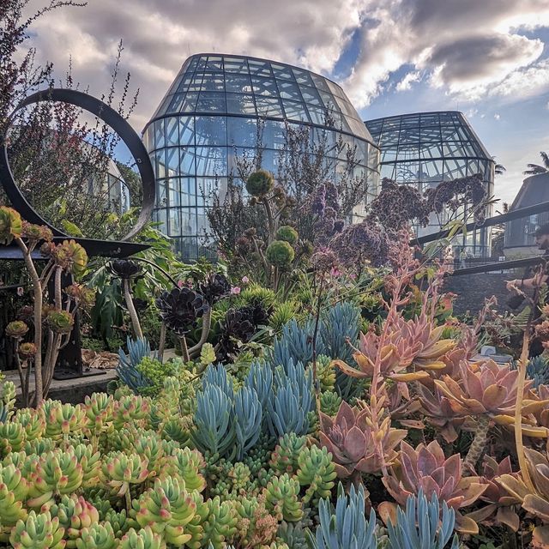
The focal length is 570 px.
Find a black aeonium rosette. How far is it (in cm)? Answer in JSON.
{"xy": [181, 309], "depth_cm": 208.6}
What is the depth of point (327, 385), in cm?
194.1
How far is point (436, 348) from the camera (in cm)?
188.5
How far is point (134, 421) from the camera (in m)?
1.847
